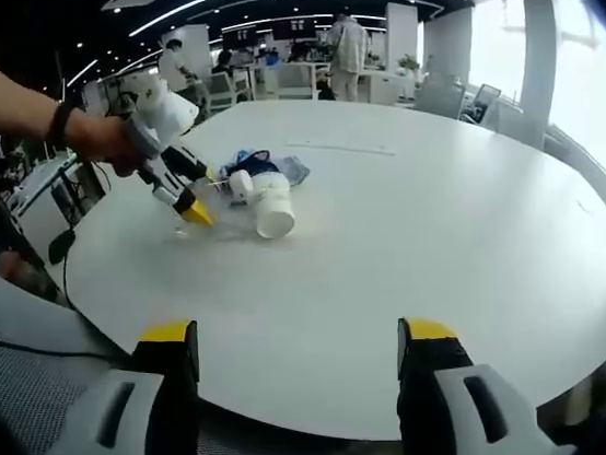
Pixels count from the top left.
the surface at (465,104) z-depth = 65 inches
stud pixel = stud not found
